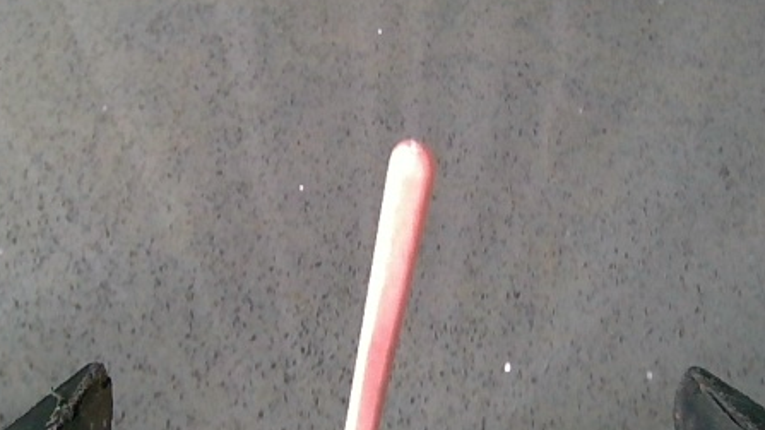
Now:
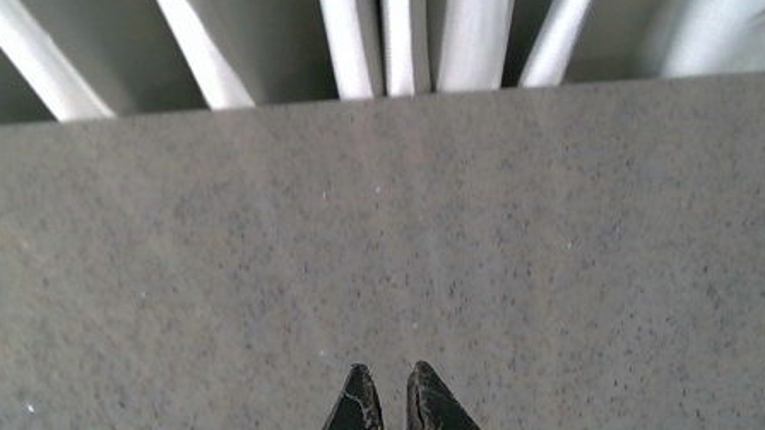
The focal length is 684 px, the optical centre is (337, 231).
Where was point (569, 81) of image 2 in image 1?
out of view
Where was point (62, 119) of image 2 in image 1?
out of view
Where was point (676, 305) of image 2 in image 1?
[687, 182]
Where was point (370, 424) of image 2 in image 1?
on the gripper
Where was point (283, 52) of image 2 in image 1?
out of view
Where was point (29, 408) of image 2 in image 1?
out of view
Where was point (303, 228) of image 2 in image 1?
[293, 60]
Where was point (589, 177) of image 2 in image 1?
[608, 46]
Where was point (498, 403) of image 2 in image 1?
[490, 257]
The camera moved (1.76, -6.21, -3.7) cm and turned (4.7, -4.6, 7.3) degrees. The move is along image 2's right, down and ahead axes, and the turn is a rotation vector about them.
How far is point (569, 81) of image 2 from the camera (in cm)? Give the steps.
Match in image 1: out of view, so can't triangulate
Depth by eye: about 46.5 cm
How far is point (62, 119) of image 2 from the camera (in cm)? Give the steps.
Match in image 1: out of view, so can't triangulate
Depth by eye: about 53.2 cm
